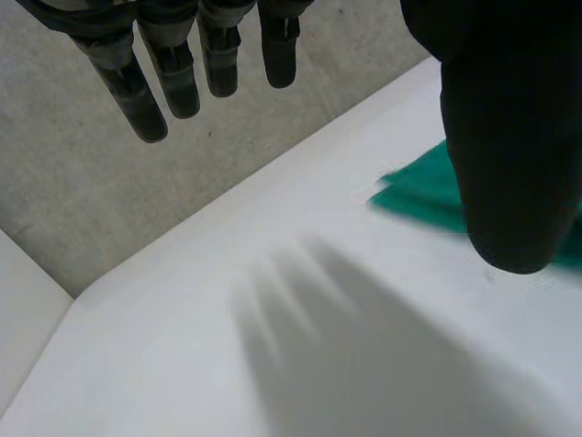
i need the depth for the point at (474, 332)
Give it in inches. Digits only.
6.4
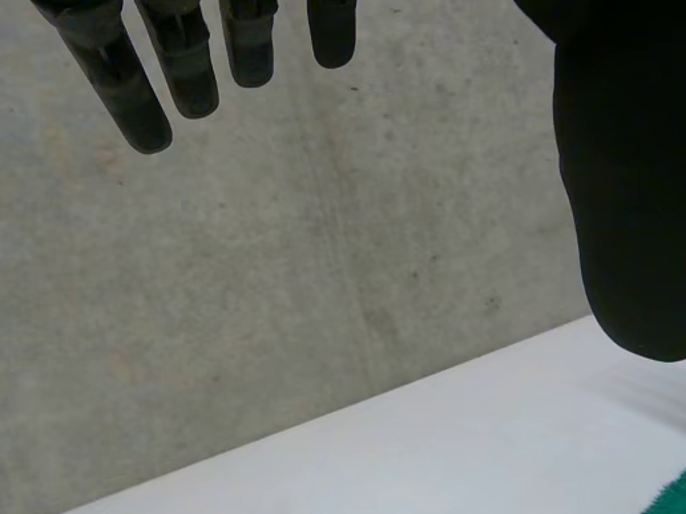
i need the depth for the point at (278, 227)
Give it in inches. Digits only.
27.6
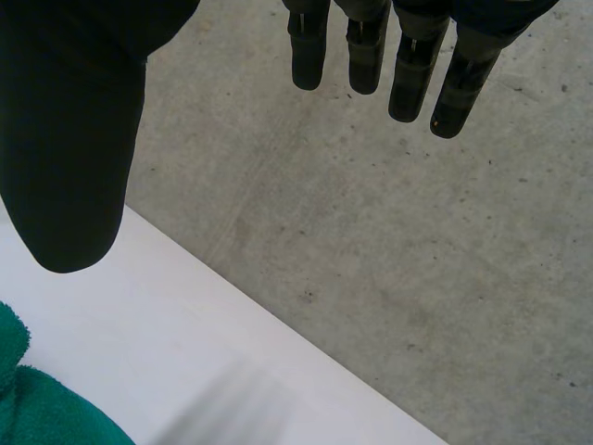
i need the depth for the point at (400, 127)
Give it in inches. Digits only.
25.1
